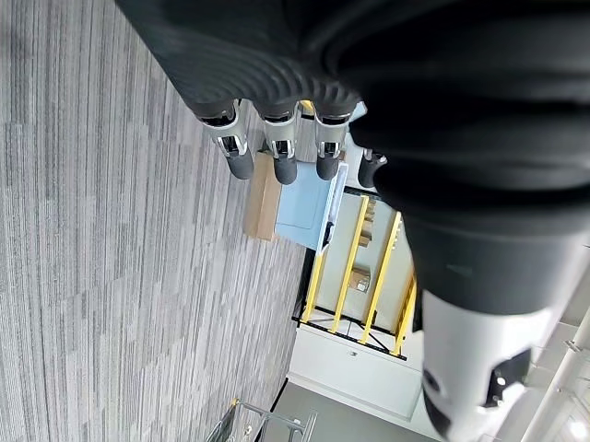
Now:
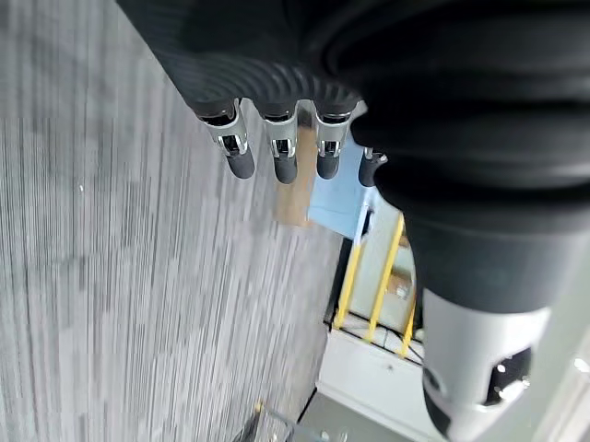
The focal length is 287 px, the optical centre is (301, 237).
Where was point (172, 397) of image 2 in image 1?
[158, 400]
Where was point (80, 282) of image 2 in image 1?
[82, 312]
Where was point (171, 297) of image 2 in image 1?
[155, 315]
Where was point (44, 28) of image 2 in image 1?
[53, 117]
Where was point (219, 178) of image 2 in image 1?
[195, 207]
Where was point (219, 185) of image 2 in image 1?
[195, 213]
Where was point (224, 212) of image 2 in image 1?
[199, 235]
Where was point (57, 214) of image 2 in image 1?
[64, 260]
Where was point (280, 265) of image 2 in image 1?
[250, 273]
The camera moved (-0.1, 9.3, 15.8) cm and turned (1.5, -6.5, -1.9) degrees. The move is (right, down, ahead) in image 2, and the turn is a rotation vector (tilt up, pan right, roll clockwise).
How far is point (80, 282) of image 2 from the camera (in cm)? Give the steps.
In image 1: (82, 312)
Lens distortion: small
Without the rotation = (82, 312) rotated by (-1.5, 6.5, 1.9) degrees = (126, 308)
Disparity in x = 126 - 80 = 46 px
Pixels from centre = 126 - 301 = -175 px
Depth = (focal length × move right - pixels from centre × move ahead) / disparity = (287 × (-0.1) - (-175) × 15.8) / 46 = (-28.7 - (-2765)) / 46 = 2736.3 / 46 = 59.5 cm
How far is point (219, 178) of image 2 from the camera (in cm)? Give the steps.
In image 1: (195, 207)
Lens distortion: small
Without the rotation = (195, 207) rotated by (-1.5, 6.5, 1.9) degrees = (232, 213)
Disparity in y = 213 - 178 = 35 px
Pixels from centre = 213 - 237 = -24 px
Depth = (focal length × move down - pixels from centre × move ahead) / disparity = (287 × 9.3 - (-24) × 15.8) / 35 = (2669.1 - (-379.2)) / 35 = 3048.3 / 35 = 87.1 cm
